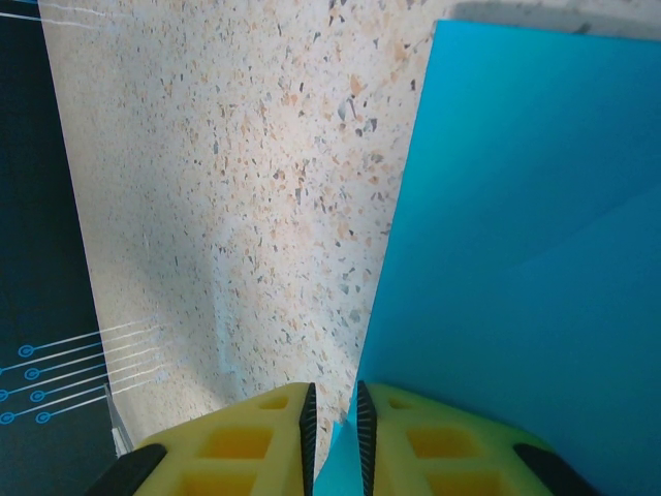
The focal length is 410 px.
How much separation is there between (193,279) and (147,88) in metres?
0.098

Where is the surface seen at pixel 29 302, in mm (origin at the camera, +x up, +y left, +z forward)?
(-69, 417, 551)

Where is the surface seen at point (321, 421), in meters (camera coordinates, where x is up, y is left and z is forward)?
(-0.051, 0.003, 0.123)

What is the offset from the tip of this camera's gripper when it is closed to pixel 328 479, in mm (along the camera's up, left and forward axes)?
(-34, 2, 29)

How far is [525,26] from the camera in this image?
57 mm

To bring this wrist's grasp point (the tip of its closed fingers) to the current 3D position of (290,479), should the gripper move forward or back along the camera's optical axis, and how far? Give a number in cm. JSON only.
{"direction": "back", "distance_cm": 3.4}

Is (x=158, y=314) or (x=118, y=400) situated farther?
(x=118, y=400)

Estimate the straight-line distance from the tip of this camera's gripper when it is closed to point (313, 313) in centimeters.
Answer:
2.9

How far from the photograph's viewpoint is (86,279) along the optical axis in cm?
58.1

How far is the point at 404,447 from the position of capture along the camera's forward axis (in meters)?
0.062

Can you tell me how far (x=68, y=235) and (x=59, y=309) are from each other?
11.0cm

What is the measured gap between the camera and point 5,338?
21.50 inches

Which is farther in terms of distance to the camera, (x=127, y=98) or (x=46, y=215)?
(x=46, y=215)

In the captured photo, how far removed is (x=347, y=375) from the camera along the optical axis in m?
0.108

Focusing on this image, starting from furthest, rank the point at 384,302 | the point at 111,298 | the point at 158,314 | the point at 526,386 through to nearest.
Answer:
the point at 111,298 → the point at 158,314 → the point at 384,302 → the point at 526,386

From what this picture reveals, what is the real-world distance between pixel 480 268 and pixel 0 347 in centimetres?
68.8

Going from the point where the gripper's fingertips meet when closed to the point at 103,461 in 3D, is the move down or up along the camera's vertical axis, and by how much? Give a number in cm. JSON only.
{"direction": "down", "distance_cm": 31.5}

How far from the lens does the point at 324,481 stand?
0.407ft

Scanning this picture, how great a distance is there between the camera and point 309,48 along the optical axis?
0.096 metres

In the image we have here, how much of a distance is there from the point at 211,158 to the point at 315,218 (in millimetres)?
68

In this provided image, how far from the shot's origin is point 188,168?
17.3 cm

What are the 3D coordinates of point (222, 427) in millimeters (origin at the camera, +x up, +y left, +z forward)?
(-30, 19, 69)

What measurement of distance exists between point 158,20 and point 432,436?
0.188 meters

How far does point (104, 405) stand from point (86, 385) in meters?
0.049

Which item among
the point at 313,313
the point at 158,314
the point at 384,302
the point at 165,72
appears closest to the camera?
the point at 384,302

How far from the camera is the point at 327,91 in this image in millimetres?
93

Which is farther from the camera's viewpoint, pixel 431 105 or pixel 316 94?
pixel 316 94
